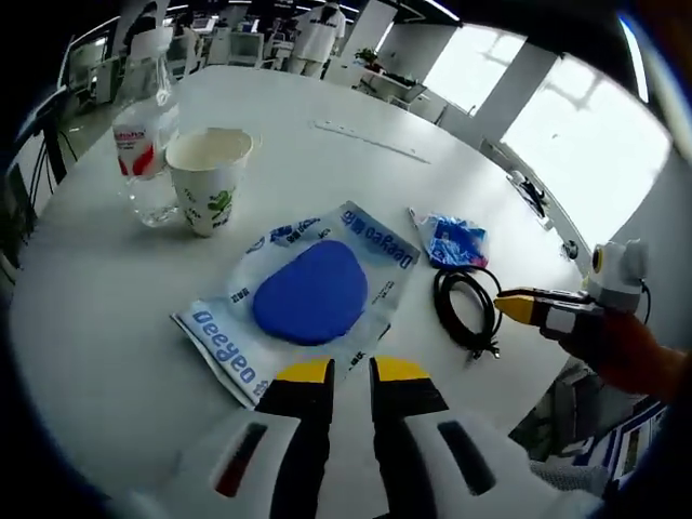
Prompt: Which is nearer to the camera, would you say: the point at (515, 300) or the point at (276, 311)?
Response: The point at (276, 311)

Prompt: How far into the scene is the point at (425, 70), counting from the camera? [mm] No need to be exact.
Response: 3178 millimetres

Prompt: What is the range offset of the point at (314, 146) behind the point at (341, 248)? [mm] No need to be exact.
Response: 124 millimetres

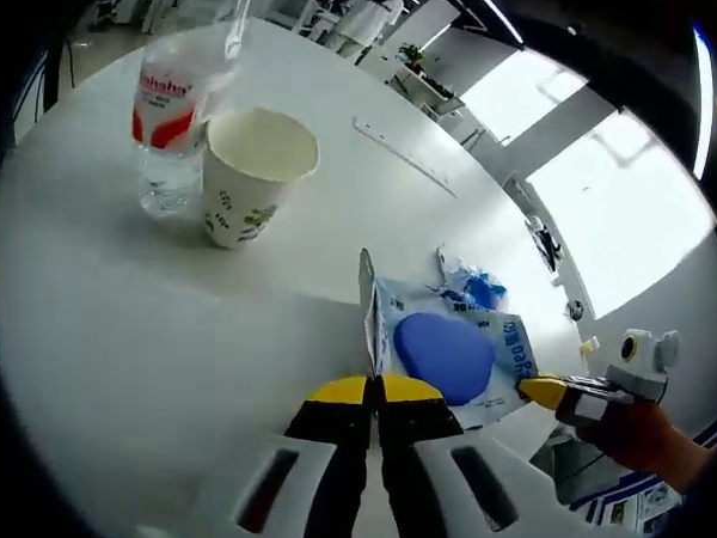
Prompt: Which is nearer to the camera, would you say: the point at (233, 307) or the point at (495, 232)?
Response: The point at (233, 307)

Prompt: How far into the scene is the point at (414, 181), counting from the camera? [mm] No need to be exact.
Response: 421 millimetres

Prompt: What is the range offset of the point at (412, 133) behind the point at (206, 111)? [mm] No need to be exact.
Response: 500 millimetres

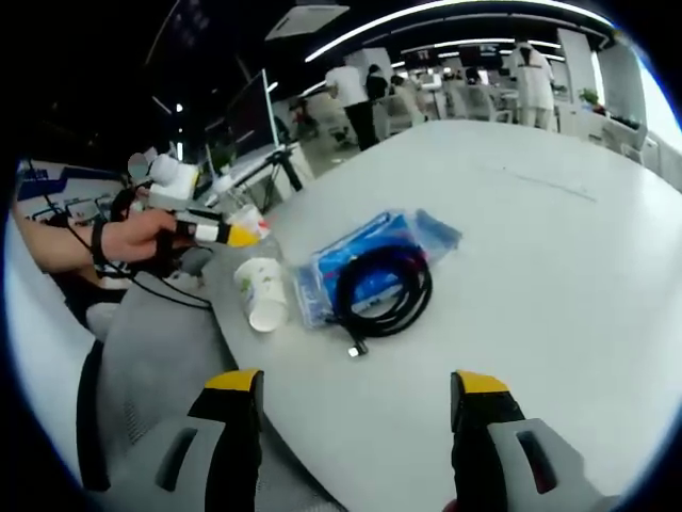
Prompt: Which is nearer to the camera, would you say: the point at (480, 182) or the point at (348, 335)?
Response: The point at (348, 335)

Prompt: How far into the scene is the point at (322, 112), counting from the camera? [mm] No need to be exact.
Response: 3845 millimetres

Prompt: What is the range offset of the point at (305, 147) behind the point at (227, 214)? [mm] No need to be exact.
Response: 3880 millimetres

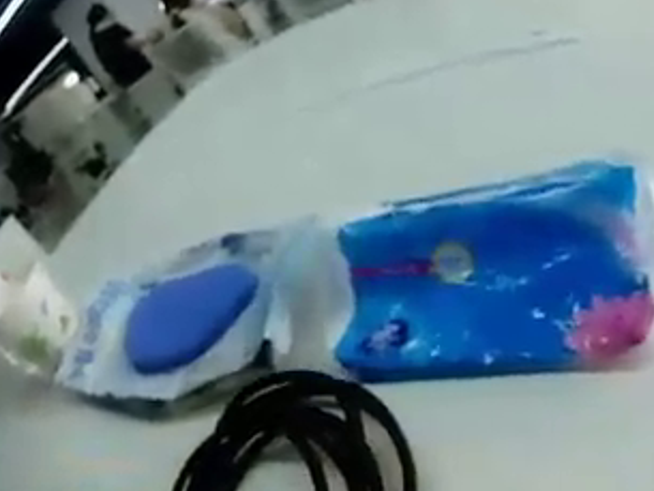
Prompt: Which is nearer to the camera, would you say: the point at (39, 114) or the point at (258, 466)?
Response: The point at (258, 466)

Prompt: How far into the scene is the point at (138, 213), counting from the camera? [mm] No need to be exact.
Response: 504 millimetres

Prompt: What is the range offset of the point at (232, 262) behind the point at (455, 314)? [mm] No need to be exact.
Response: 113 millimetres

